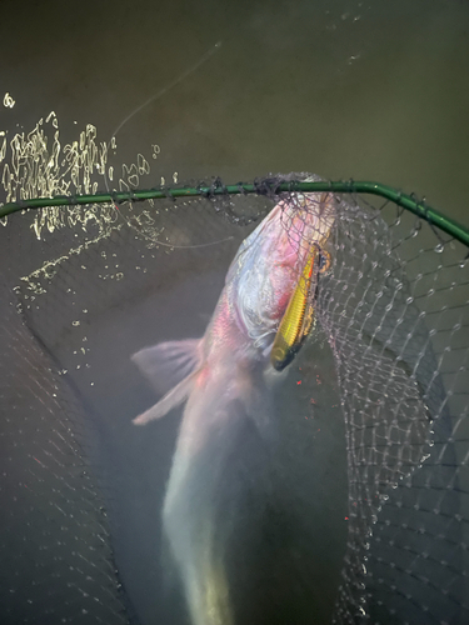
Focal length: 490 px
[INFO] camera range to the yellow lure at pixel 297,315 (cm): 40.3
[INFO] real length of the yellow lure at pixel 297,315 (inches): 4.3
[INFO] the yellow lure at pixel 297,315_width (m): 0.023
